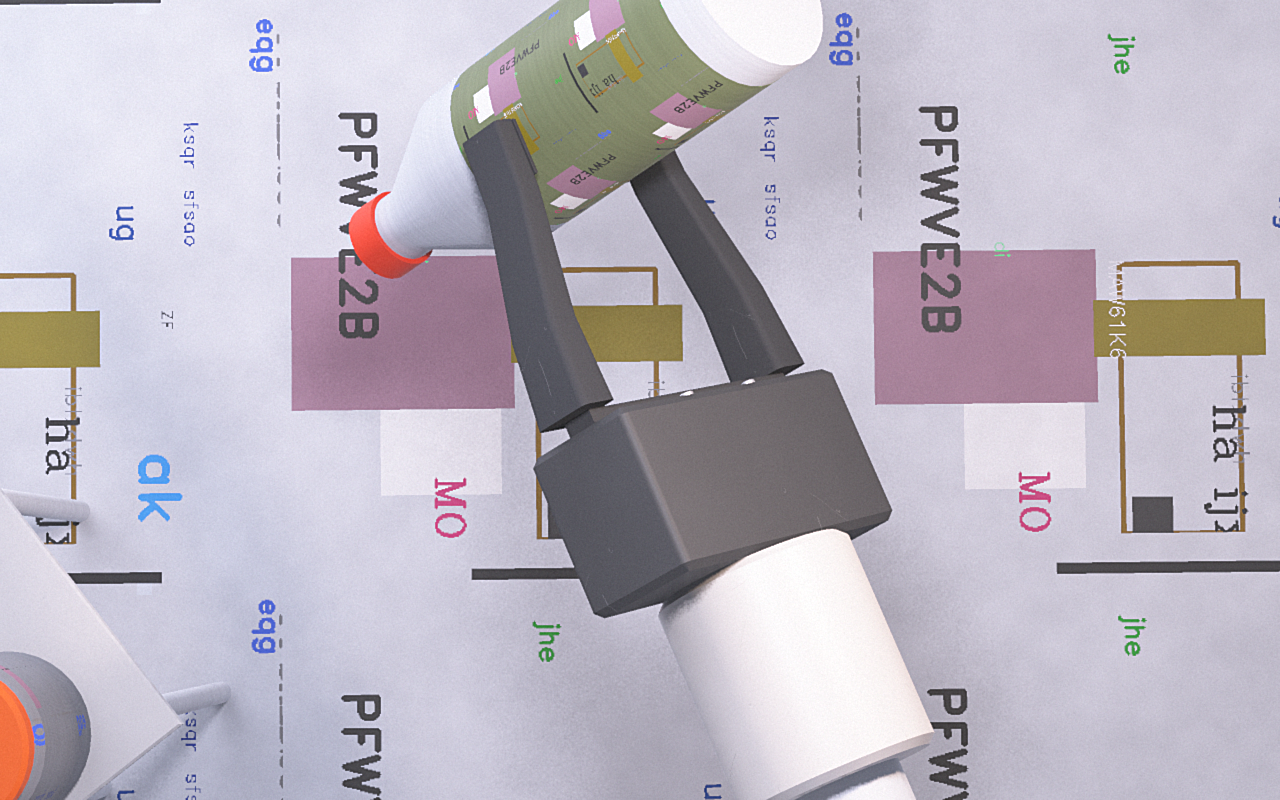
(1) between the bottle @ (580, 110) and the surface at (187, 707) which is further from camera
Solution: It would be the surface at (187, 707).
(2) How far from the camera would you say the surface at (122, 330) is in feet?
Solution: I'd estimate 5.2 ft.
(3) The surface at (106, 791) is how far from the camera in feet?
Solution: About 5.1 ft.
(4) Estimate how far from the lens the surface at (71, 516) is. Report lengths in feet.
Solution: Roughly 5.0 ft from the viewpoint.
(5) Which is farther out, the surface at (714, 638) or the surface at (1117, 257)?
Solution: The surface at (1117, 257) is further away.
(6) the depth at the surface at (826, 743) in feet?
Solution: I'd estimate 3.7 ft.
